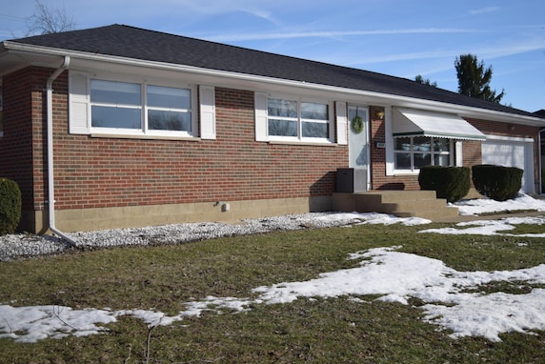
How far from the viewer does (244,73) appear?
1237 centimetres

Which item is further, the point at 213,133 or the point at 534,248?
the point at 213,133

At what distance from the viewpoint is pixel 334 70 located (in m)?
18.4

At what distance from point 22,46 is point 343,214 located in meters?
7.94

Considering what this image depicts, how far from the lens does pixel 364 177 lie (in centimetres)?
1476

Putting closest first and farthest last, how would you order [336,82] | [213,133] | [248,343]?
[248,343], [213,133], [336,82]

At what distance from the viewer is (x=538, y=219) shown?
1329 centimetres

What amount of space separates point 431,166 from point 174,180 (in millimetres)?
8425

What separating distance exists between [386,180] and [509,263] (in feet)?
30.5

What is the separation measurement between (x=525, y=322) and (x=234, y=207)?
28.6 ft

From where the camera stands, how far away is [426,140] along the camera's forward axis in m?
18.3

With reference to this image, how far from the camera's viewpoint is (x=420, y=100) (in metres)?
16.7

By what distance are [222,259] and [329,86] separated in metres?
7.56

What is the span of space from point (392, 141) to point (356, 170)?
3.02m

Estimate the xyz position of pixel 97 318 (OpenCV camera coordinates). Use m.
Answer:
(-1.57, 1.23, 4.92)

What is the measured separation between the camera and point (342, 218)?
12.9 m

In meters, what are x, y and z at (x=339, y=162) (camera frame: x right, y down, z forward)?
(1.88, -0.55, 15.25)

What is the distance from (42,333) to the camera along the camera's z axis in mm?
4452

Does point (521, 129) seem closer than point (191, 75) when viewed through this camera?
No

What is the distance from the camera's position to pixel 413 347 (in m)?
4.27

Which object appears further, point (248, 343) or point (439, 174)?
point (439, 174)

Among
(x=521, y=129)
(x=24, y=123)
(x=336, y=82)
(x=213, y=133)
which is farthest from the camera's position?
(x=521, y=129)

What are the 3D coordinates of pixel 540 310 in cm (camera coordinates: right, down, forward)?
(255, 122, 514)
